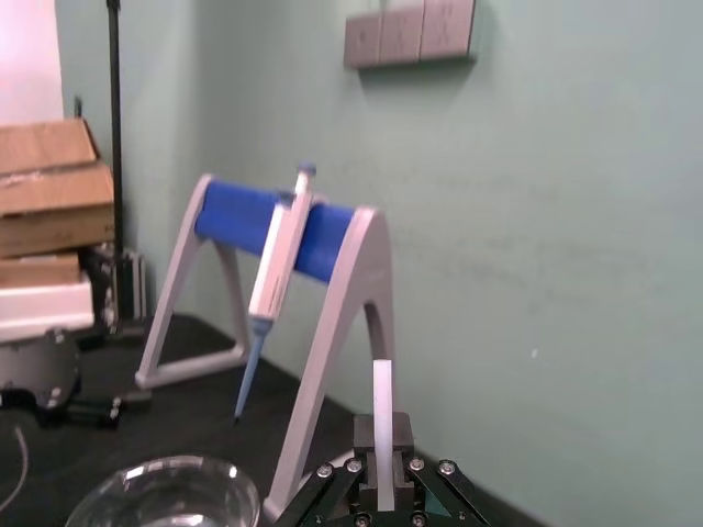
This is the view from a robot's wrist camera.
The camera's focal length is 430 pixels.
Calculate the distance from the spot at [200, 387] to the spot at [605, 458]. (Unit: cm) 57.0 centimetres.
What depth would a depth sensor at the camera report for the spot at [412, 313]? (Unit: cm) 79.9 centimetres.
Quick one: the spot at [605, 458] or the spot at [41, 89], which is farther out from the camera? The spot at [41, 89].
